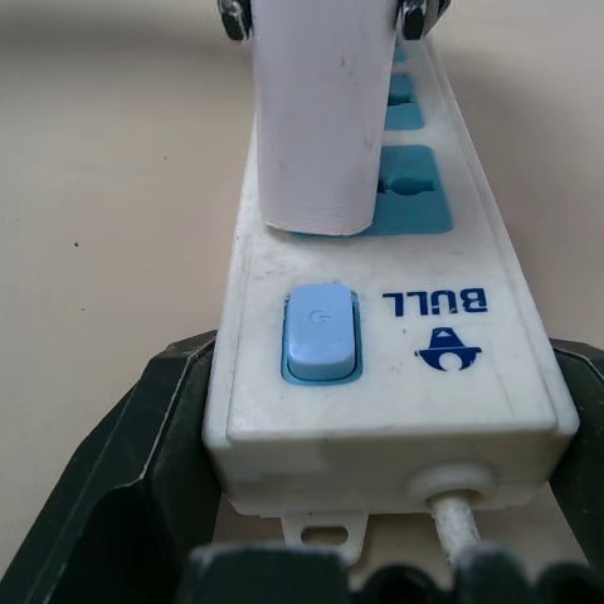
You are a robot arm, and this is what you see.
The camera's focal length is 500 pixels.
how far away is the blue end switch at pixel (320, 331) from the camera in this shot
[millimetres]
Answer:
About 77mm
